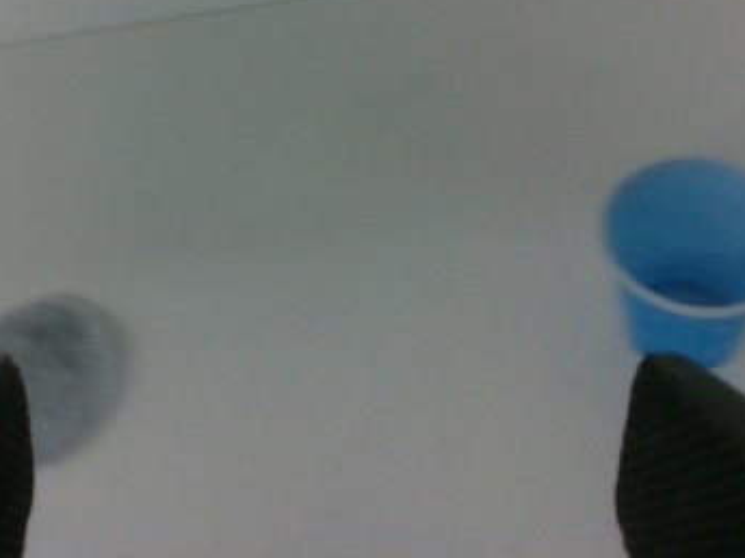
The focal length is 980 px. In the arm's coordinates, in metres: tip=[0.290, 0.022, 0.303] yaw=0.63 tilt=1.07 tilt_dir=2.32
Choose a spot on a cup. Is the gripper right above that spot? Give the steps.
Cup: pixel (700, 260)
Where the gripper would land: below the image
Gap right in the image ≈ 0.120 m
Gap up in the image ≈ 0.191 m
Image right, in the arm's axes = (cos(yaw), sin(yaw)) = (cos(0.63), sin(0.63)) = (0.808, 0.589)
Image up, in the arm's axes = (-sin(yaw), cos(yaw)) = (-0.589, 0.808)
Move = gap right · image right + gap up · image up = 0.120 · (0.808, 0.589) + 0.191 · (-0.589, 0.808) = (-0.016, 0.225) m
New position = tip + move = (0.290, 0.022) + (-0.016, 0.225) = (0.274, 0.247) m
Distance to move = √((-0.016)² + 0.225²) = 0.226 m
Lined up (within 0.02 m)? 0.226 ≥ 0.02, so no
